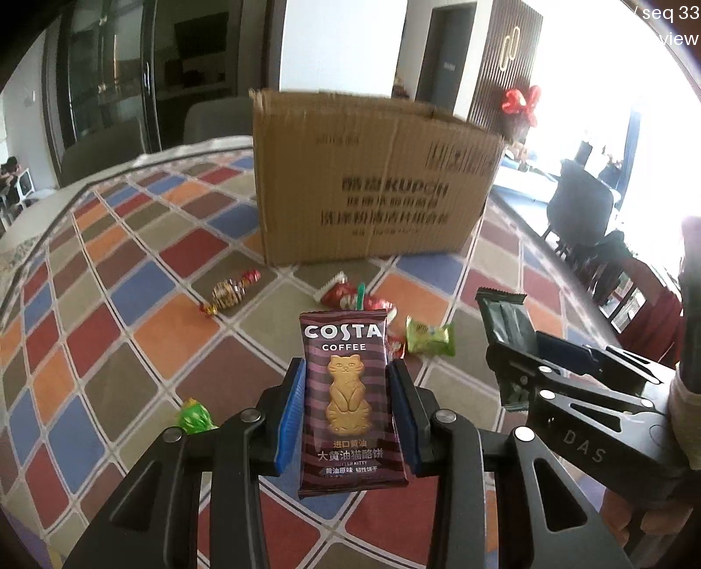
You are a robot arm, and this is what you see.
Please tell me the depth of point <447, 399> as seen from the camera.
The depth is 18.8 cm.
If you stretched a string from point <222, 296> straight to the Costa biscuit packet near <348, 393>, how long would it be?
It comes to 14.7 cm.
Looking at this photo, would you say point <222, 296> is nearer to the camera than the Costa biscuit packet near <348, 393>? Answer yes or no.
No
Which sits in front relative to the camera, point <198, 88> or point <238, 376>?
The closer one is point <238, 376>.
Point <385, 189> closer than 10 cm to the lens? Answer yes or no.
No
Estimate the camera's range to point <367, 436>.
Depth: 10.5 cm.
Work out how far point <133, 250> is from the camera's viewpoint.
About 25.7 cm from the camera.
